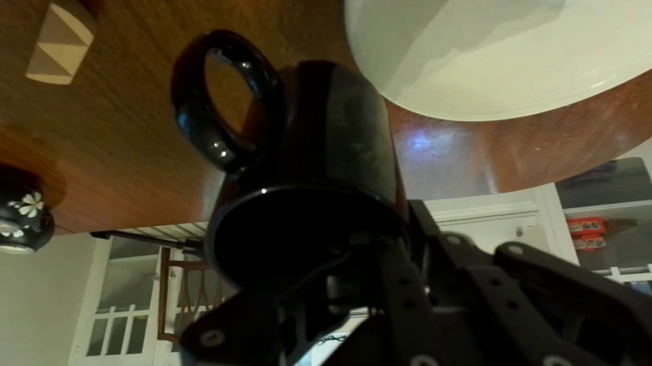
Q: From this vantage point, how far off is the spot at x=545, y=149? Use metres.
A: 0.405
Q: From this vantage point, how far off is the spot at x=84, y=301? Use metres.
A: 2.099
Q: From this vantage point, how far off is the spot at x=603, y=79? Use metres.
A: 0.265
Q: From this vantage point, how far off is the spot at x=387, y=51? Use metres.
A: 0.235
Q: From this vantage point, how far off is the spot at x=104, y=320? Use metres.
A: 2.069
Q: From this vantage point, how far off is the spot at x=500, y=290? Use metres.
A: 0.094
